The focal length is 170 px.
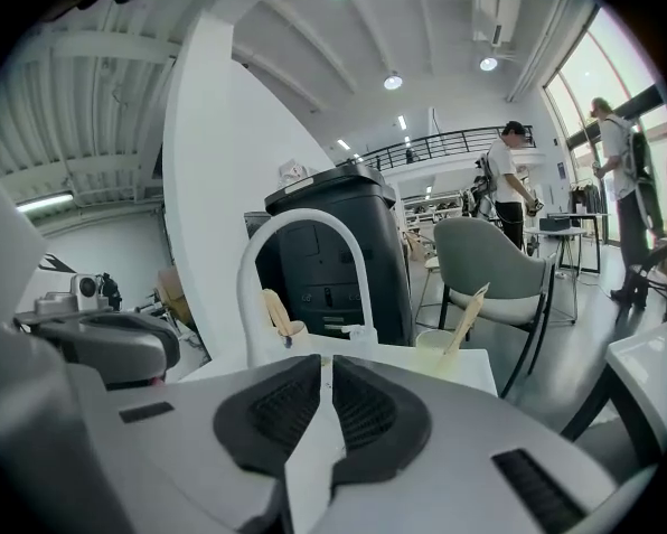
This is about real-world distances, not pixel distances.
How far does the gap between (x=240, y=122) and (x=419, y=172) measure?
4847mm

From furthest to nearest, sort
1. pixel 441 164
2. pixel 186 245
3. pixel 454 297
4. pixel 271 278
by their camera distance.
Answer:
1. pixel 441 164
2. pixel 271 278
3. pixel 454 297
4. pixel 186 245

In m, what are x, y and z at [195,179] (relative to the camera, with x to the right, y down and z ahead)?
(-0.446, -0.288, 0.420)

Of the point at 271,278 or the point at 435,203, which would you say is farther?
the point at 435,203

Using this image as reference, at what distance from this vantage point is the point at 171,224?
17.29 inches

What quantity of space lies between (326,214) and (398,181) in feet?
18.296

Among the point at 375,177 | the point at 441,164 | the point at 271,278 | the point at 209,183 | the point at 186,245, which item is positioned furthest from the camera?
the point at 441,164

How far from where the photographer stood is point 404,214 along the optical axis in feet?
16.606

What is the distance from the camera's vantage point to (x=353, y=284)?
0.652 meters

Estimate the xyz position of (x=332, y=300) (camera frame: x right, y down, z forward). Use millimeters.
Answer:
(-2, 141, 700)

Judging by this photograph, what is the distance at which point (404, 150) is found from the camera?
4.644m

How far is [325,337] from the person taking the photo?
18.78 inches

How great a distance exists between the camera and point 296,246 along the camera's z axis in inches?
28.36

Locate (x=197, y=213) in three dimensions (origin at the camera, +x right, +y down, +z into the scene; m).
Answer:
(-0.429, -0.174, 0.434)

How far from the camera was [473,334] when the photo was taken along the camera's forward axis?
0.953 m

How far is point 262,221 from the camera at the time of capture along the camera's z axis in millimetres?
1004

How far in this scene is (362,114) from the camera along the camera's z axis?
4208mm

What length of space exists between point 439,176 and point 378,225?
214.28 inches

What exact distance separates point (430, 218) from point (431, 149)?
2.196m

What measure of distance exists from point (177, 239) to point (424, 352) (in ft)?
2.436

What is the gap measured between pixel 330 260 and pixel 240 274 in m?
0.508

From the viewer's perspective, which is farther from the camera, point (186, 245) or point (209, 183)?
point (209, 183)

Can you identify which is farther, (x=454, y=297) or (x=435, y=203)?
(x=435, y=203)
